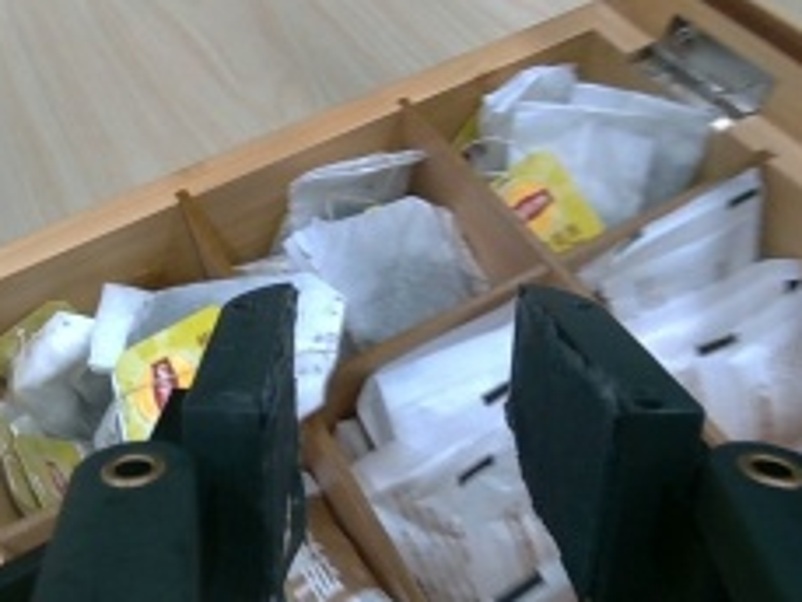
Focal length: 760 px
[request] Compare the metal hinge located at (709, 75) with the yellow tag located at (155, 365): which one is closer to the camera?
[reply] The yellow tag is closer to the camera.
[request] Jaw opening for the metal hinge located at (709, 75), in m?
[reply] Roughly 0.017 meters.
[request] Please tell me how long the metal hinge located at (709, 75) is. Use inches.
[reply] That's around 1.4 inches.
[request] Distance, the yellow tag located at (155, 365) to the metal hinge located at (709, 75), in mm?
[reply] That's roughly 174 millimeters.
